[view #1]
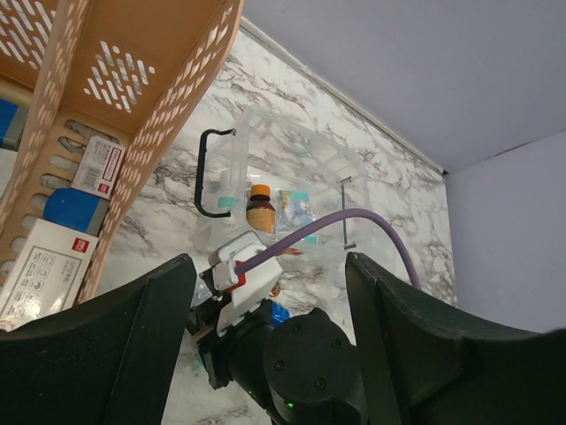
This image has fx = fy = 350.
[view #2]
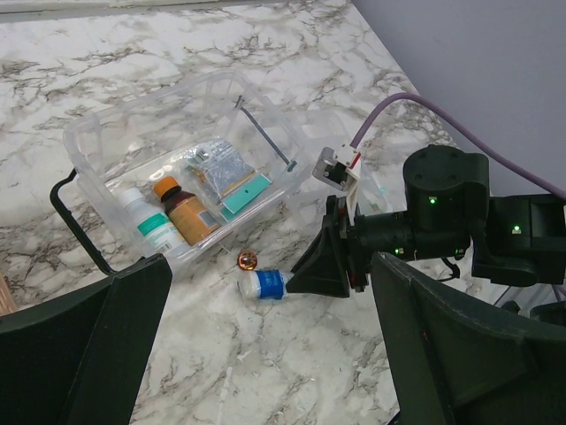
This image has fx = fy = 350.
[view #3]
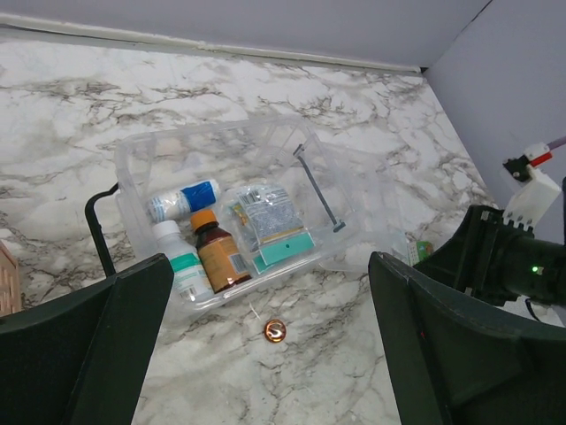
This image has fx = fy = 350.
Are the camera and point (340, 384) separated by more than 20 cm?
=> yes
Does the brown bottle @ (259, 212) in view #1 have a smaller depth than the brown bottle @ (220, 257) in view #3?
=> no
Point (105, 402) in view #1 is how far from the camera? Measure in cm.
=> 7.6
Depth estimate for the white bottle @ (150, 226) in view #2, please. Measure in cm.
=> 37.7
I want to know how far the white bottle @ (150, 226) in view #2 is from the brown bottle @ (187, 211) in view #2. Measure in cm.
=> 4.4
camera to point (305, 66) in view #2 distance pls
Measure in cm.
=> 64.9
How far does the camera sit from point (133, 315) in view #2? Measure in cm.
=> 11.4
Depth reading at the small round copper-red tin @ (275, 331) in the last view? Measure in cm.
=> 40.2
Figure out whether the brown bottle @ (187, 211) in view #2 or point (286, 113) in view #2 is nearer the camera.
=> brown bottle @ (187, 211) in view #2
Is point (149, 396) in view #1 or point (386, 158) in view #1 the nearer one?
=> point (149, 396) in view #1
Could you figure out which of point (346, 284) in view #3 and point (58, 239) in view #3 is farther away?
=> point (346, 284) in view #3
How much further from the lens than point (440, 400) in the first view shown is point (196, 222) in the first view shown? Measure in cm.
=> 39.3
